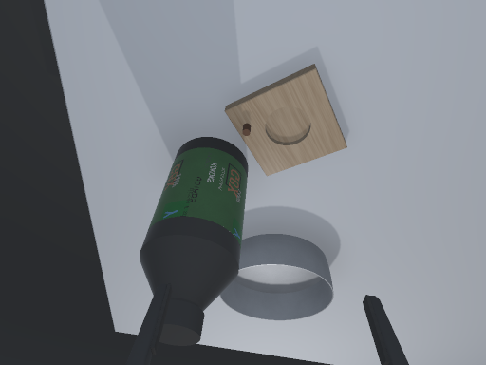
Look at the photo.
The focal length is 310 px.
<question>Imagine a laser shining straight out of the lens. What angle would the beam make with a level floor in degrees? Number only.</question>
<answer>47</answer>
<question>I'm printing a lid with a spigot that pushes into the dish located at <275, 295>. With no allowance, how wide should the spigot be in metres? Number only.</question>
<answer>0.125</answer>
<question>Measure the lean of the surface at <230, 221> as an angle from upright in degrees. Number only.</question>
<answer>0</answer>
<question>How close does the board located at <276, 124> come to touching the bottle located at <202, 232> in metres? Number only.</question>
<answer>0.010</answer>
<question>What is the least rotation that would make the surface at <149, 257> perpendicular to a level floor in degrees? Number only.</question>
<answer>35</answer>
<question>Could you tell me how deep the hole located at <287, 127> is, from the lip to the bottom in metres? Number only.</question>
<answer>0.004</answer>
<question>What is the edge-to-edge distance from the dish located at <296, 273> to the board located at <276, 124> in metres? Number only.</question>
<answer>0.088</answer>
